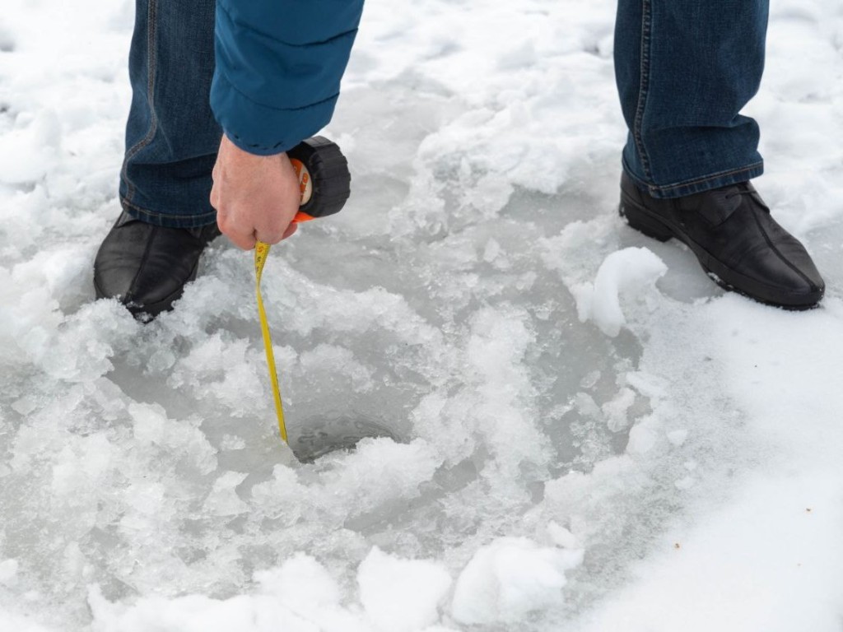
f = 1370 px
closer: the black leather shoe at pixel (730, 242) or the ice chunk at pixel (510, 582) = the ice chunk
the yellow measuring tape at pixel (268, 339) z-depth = 144 cm
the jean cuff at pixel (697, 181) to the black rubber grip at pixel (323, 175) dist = 55 cm
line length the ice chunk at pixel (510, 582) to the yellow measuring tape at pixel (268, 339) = 37 cm
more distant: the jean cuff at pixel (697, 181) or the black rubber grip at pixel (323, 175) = the jean cuff
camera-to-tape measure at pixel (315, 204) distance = 135 cm
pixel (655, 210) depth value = 171 cm
